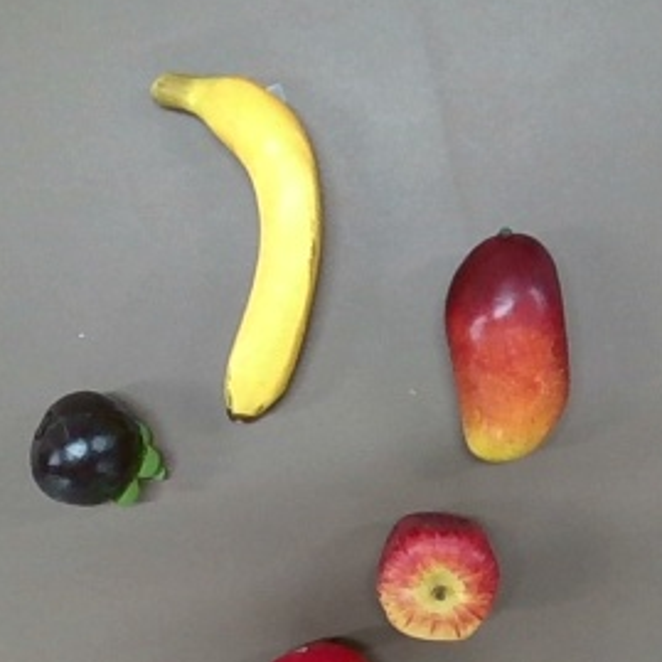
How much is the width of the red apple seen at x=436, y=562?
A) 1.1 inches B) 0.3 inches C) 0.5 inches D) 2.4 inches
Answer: D) 2.4 inches
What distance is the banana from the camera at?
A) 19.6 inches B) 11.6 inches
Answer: A) 19.6 inches
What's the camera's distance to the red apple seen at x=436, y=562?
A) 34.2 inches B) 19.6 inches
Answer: B) 19.6 inches
